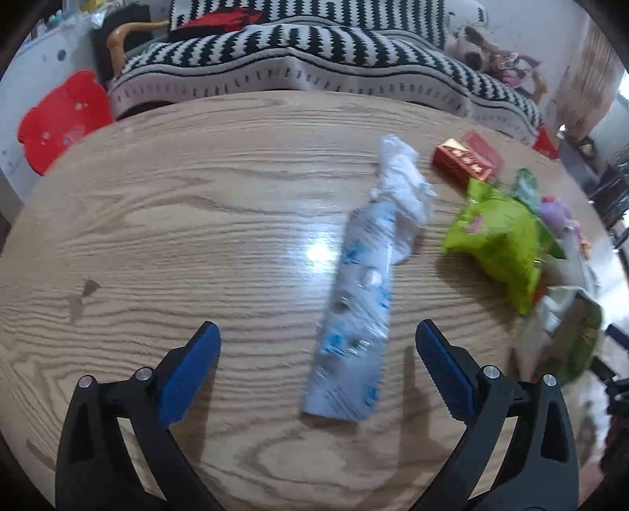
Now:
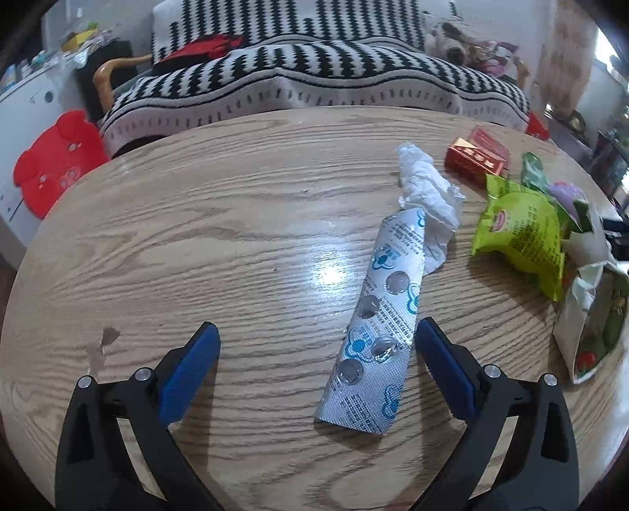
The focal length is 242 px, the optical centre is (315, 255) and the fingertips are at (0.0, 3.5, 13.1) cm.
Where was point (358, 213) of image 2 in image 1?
[331, 198]
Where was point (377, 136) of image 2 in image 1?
[370, 126]
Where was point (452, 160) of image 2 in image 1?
[438, 159]
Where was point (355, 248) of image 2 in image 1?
[322, 230]
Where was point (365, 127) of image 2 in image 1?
[360, 116]
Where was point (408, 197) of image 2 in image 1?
[379, 189]
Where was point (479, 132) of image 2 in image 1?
[474, 136]
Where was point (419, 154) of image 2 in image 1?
[401, 148]
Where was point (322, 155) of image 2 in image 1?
[310, 138]
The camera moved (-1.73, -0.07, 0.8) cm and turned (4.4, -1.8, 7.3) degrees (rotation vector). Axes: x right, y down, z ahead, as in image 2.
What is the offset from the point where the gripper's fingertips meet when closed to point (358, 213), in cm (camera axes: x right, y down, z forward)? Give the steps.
Same point in image 1: (331, 198)
Lens distortion: small
Corrected for the turn = (331, 198) rotated by (-4.4, 1.8, -7.3) degrees = (332, 215)
Parallax in x = 332 - 358 = -26 px
Pixels from centre = 332 - 315 = 17 px
Depth = (focal length · move right - pixels from centre · move ahead) / parallax = (242 · (-1.73) - 17 · 0.8) / (-26) = (-418.66 - 13.6) / (-26) = -432.26 / (-26) = 16.6 cm
Right of the camera = (x - centre x) · depth / focal length = (358 - 315) · 16.6 / 242 = 2.9 cm
Down from the camera = (y - centre y) · depth / focal length = (213 - 255) · 16.6 / 242 = -2.9 cm
From the fingertips = (right, down, depth) - fingertips = (2.9, -2.9, 16.6) - (0.0, 3.5, 13.1) = (2.9, -6.4, 3.5) cm
If I closed now, would that point be between the fingertips? no
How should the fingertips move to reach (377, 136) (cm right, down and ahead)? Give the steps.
Same point in image 1: (370, 126)
Lens distortion: too large to triangulate
Depth ≈ 22.9 cm
Right of the camera ≈ 6.6 cm
Down from the camera ≈ -12.5 cm
From the fingertips = (right, down, depth) - fingertips = (6.6, -12.5, 22.9) - (0.0, 3.5, 13.1) = (6.6, -16.0, 9.8) cm
If I closed now, would that point be between the fingertips? no
